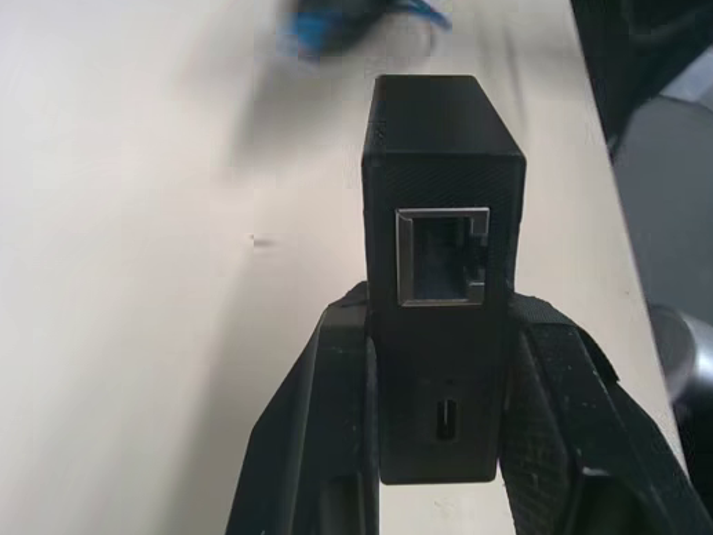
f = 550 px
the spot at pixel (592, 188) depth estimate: 28 cm.
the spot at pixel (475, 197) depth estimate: 7 cm.
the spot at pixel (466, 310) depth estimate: 8 cm.
